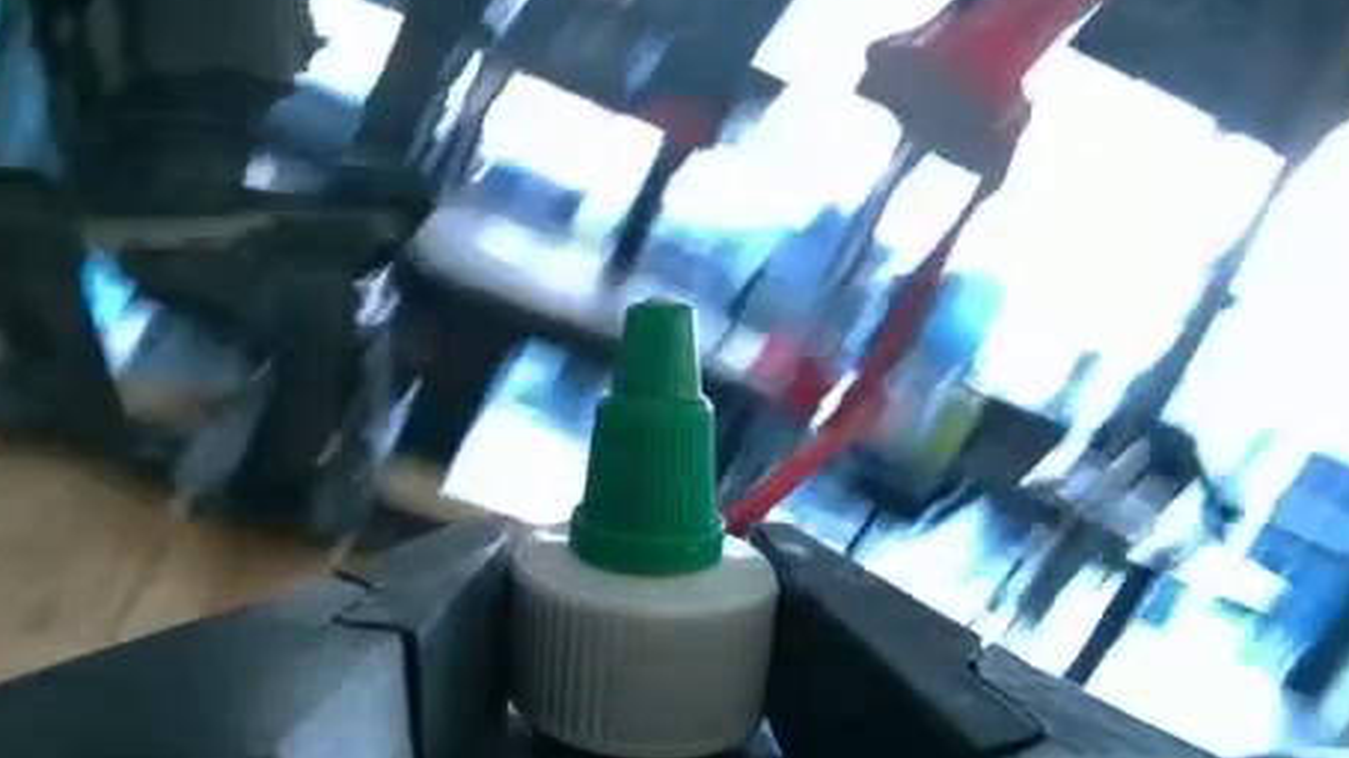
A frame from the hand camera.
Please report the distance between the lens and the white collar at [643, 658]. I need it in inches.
3 inches
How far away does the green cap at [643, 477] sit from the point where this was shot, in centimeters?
9 centimeters
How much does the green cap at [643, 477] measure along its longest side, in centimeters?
3 centimeters
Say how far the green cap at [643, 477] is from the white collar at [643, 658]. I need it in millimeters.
17 millimeters
